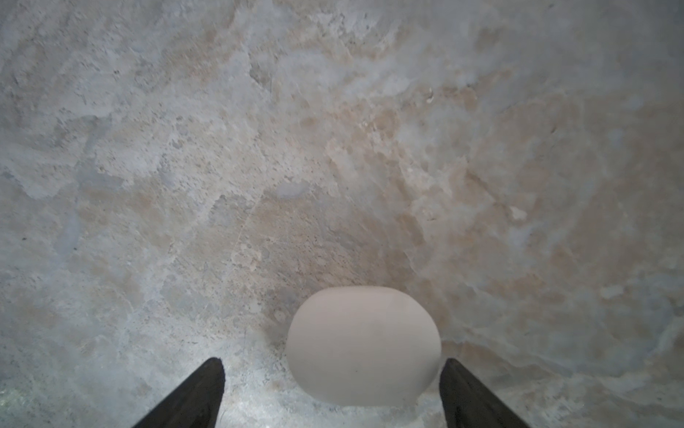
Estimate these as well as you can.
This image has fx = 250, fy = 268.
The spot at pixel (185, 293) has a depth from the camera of 0.12 meters.
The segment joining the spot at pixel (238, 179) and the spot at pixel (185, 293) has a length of 0.06 meters.
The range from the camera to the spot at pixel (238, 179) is 0.12 meters.
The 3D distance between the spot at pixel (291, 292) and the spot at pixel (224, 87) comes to 0.10 meters.
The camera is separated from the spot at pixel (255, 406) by 0.11 meters.
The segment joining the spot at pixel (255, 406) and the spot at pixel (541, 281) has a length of 0.15 meters.
